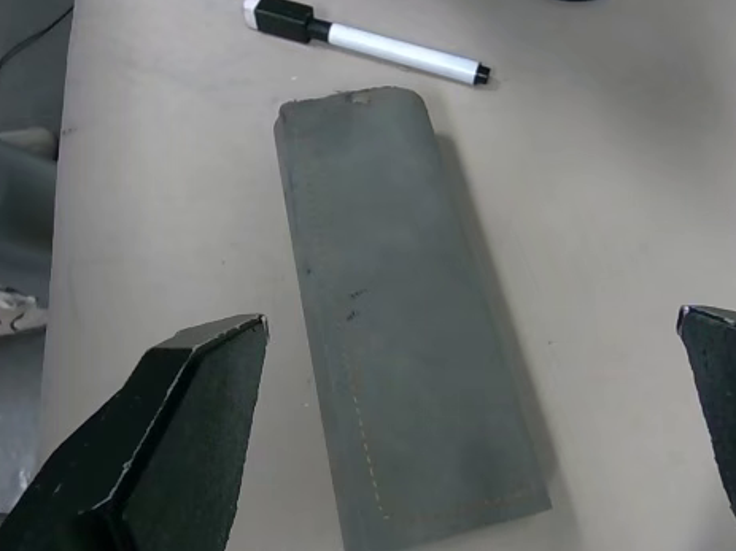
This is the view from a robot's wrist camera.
What distance separates point (3,213) from the camera (millimetres)? Reply in plain English.
Point (3,213) sits about 403mm away.

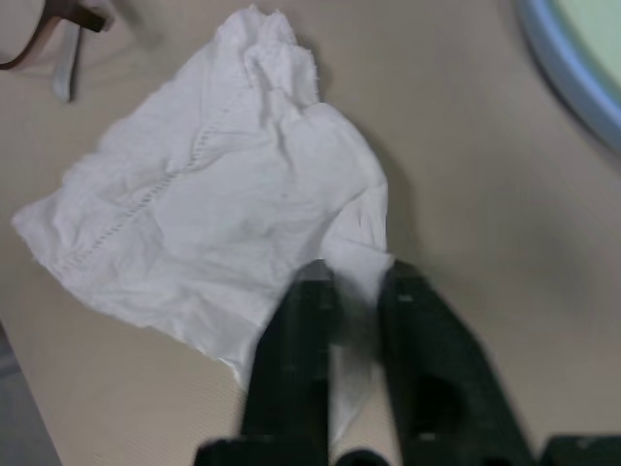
What distance separates point (561,137) from the camera (millimetres)? Reply in plain English.
Point (561,137) sits about 107mm away.

